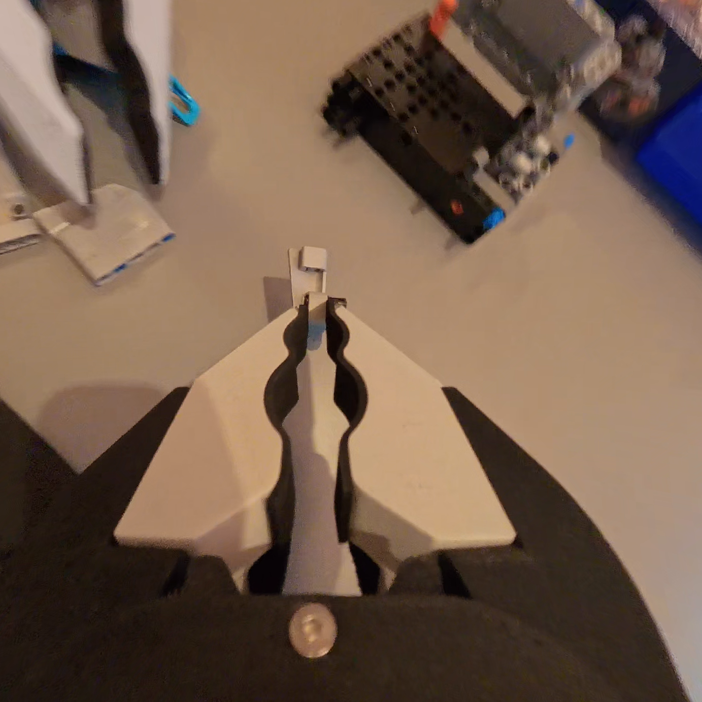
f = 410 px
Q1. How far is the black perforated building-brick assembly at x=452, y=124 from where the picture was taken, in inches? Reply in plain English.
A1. In this image, the depth of the black perforated building-brick assembly at x=452, y=124 is roughly 8.1 inches.

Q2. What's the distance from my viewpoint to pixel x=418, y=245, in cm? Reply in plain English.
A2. Pixel x=418, y=245 is at a depth of 21.5 centimeters.

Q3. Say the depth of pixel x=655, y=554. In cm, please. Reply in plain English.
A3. From the viewpoint of this photo, pixel x=655, y=554 is 22.1 centimeters away.

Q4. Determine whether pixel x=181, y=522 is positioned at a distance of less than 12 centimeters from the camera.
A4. yes

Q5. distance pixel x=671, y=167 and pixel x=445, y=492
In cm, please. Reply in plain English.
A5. Measured in 3D, the distance from pixel x=671, y=167 to pixel x=445, y=492 is 28.4 centimeters.

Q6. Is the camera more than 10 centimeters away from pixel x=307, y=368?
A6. yes

